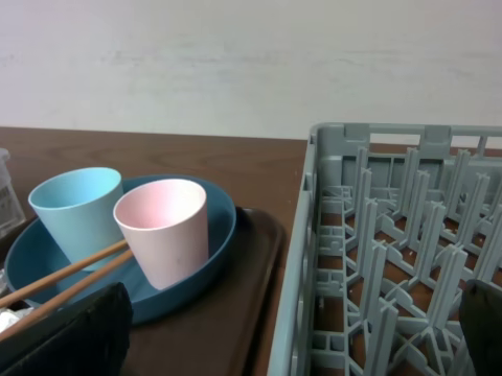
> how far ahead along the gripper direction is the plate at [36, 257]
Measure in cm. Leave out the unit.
18.0
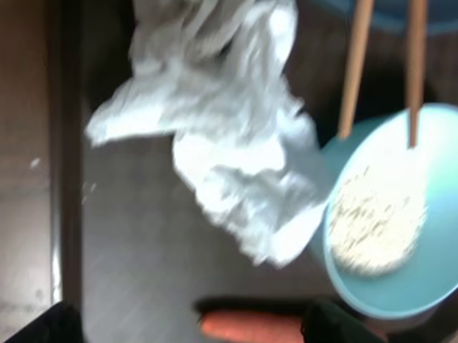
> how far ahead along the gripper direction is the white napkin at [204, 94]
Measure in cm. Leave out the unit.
10.5
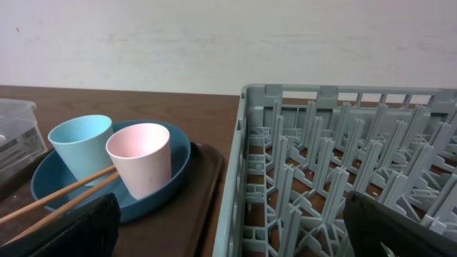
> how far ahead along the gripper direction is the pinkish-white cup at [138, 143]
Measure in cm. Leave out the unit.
20.2
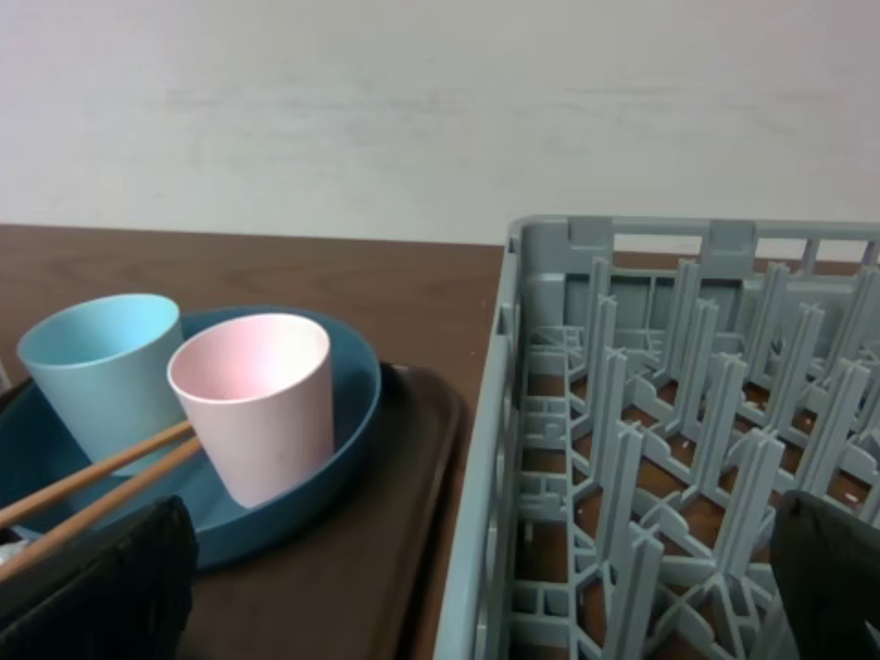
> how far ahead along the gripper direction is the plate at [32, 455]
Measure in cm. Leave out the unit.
18.1
